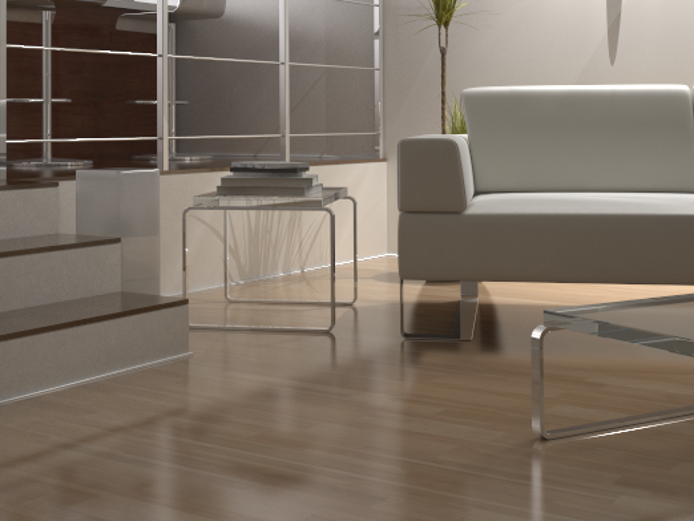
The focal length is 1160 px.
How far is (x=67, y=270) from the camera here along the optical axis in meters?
3.11

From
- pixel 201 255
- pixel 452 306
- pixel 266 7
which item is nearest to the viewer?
pixel 452 306

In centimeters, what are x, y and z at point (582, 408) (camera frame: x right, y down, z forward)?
(51, 31, 263)

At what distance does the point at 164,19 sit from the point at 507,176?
1.36m

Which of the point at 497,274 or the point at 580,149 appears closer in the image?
the point at 497,274

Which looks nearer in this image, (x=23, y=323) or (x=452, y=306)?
(x=23, y=323)

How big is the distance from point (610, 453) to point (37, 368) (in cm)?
129

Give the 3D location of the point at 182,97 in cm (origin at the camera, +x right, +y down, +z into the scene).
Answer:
(-87, -86, 609)

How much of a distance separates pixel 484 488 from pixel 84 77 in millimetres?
3954

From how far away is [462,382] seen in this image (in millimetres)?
2875

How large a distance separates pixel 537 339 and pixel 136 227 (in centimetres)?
163

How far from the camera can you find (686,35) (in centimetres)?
464

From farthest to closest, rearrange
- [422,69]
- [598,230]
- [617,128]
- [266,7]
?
[266,7] > [422,69] > [617,128] > [598,230]

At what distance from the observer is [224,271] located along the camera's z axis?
14.7ft

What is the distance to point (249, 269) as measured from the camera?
4613mm

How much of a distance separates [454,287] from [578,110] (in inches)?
37.7

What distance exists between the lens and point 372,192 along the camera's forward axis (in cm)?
536

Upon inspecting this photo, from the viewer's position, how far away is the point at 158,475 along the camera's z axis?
2.12m

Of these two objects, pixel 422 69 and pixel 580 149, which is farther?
pixel 422 69

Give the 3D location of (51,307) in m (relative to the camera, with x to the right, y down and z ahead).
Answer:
(-0.76, 0.12, 3.01)

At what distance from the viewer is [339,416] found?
2.54 meters

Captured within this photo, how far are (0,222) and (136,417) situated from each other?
98cm

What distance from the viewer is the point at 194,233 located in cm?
432
